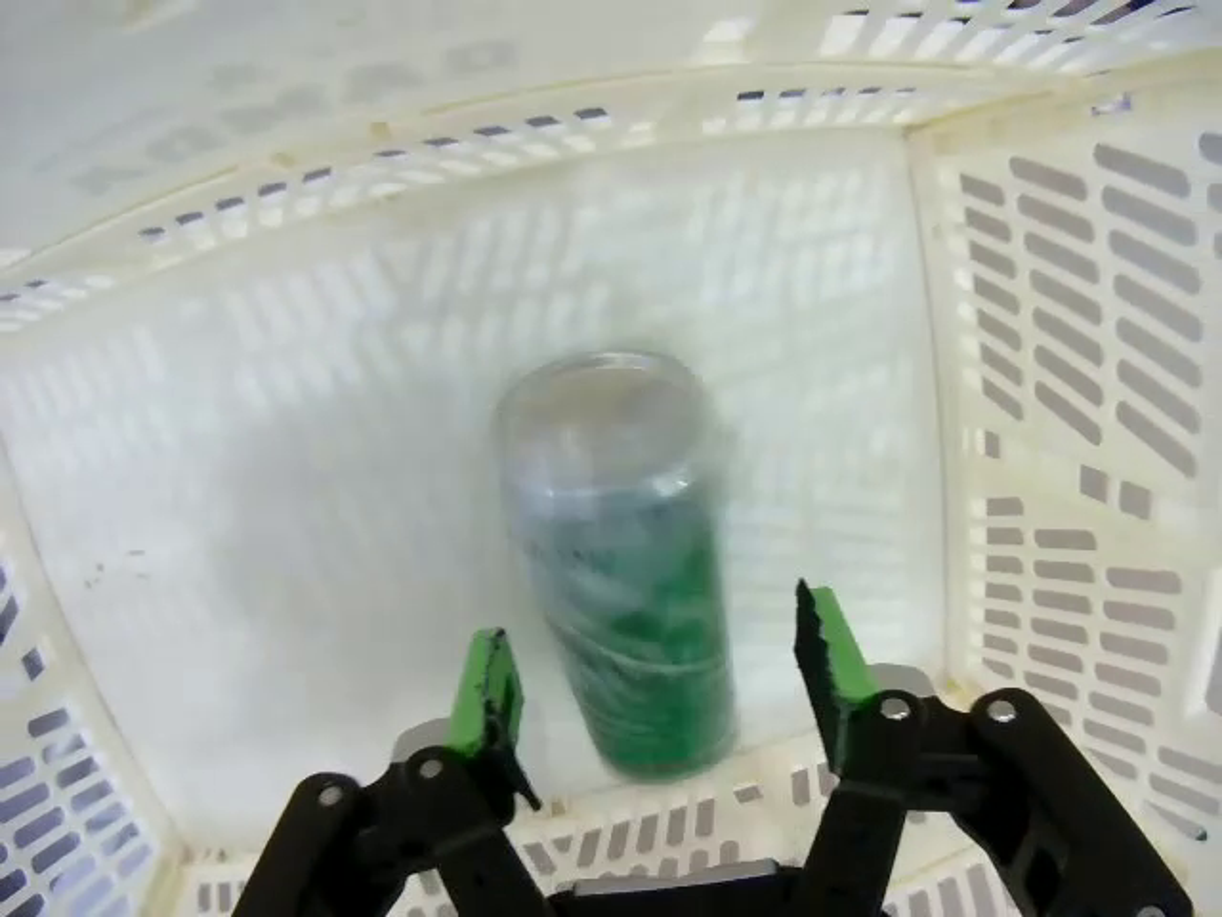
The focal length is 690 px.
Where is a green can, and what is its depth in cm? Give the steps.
Pixel: (604, 440)
Edge pixels: (530, 574), (717, 559)
Span in the image = √((717 − 530)² + (574 − 559)²) = 188 px
True span ≈ 5.8 cm
Depth = focal length × true span ÷ span in the image = 690 × 5.8 ÷ 188 = 21.3 cm
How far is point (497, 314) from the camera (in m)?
0.211
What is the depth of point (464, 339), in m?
0.211
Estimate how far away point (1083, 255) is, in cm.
15.5
